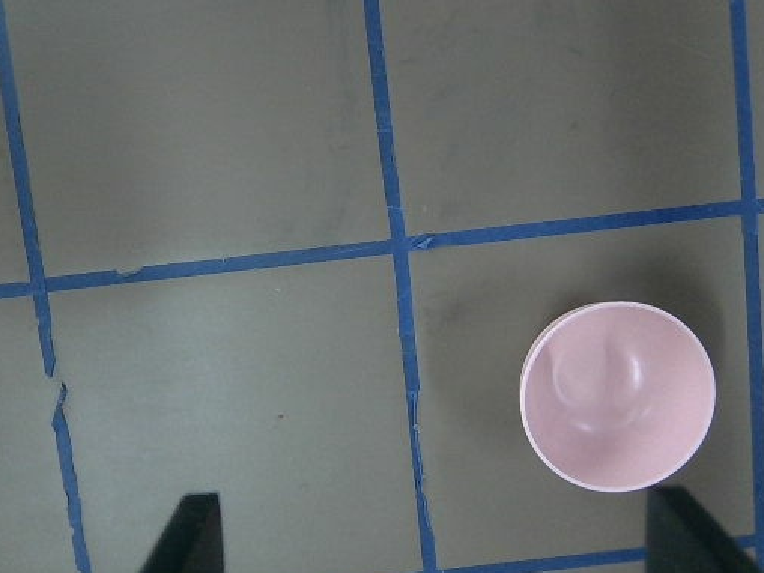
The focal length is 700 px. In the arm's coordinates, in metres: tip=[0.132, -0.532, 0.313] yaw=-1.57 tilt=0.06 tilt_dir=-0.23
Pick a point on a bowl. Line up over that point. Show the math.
Bowl: at (617, 376)
Spot straight below the gripper: (393, 320)
Offset right in the image ≈ 0.148 m
Offset up in the image ≈ -0.041 m
Image right, in the arm's axes = (cos(yaw), sin(yaw)) = (cos(-1.57), sin(-1.57)) = (0.001, -1.000)
Image up, in the arm's axes = (-sin(yaw), cos(yaw)) = (1.000, 0.001)
Move = offset right × image right + offset up × image up = 0.148 × (0.001, -1.000) + (-0.041) × (1.000, 0.001) = (-0.041, -0.148) m
Target = tip + move = (0.132, -0.532) + (-0.041, -0.148) = (0.091, -0.680) m
Length of the move = √((-0.041)² + (-0.148)²) = 0.154 m
Lined up before the move (within 0.02 m)? 0.154 ≥ 0.02, so no
